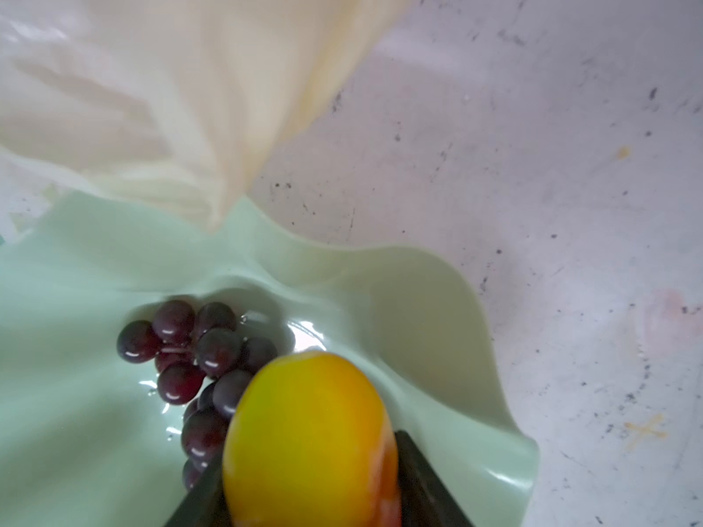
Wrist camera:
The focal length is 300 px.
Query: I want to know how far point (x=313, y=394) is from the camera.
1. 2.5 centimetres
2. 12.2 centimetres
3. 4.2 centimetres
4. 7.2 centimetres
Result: 4
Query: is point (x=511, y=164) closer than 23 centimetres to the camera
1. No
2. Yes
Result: 2
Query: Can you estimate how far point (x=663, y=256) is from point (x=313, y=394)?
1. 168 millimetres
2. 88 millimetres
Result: 1
